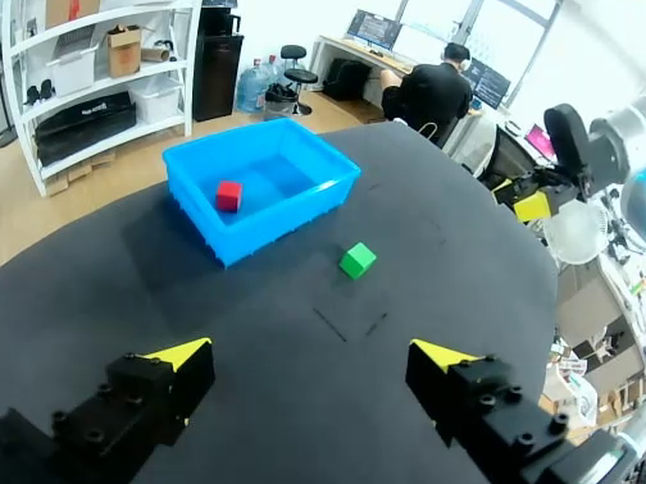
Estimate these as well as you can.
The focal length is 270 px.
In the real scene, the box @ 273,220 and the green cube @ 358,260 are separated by 0.11 m, point to point.
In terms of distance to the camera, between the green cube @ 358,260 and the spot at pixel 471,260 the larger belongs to the spot at pixel 471,260.
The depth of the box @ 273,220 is 0.30 m.
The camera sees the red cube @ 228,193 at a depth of 0.32 m.
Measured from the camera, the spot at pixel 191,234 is 0.31 m away.
